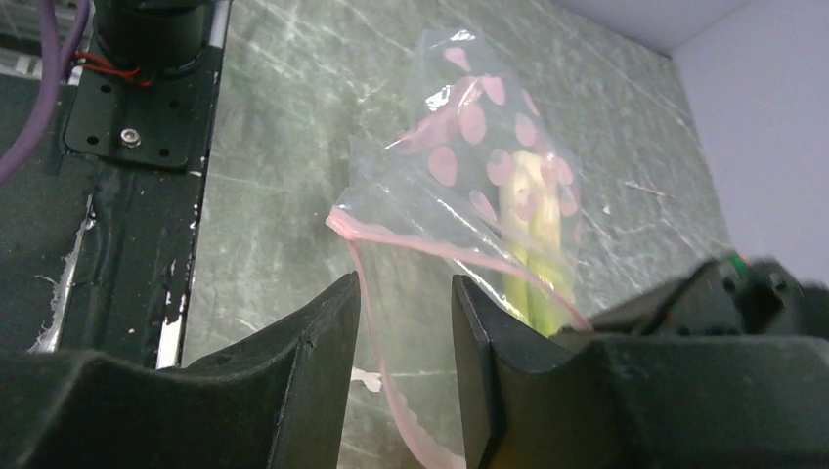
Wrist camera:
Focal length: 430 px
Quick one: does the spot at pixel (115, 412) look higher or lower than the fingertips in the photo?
lower
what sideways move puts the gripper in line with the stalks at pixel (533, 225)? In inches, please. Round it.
right: 5
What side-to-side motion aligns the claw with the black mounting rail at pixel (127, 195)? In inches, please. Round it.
left: 7
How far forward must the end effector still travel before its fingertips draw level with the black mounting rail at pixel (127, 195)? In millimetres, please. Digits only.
115
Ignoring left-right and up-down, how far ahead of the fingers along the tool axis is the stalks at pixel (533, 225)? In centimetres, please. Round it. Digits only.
20
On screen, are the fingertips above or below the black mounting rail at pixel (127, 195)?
below
